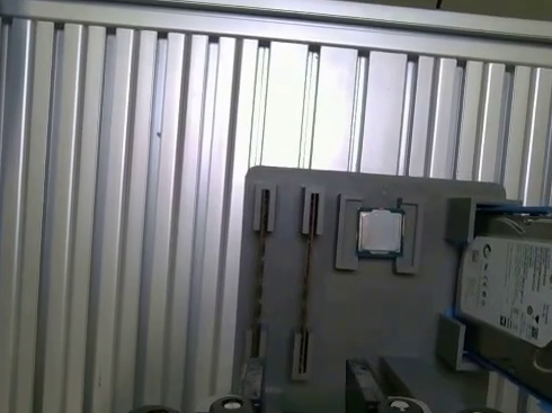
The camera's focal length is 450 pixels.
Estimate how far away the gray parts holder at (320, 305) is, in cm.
35.5
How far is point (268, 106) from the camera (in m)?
0.347
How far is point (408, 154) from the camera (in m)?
0.351
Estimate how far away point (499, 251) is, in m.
0.290
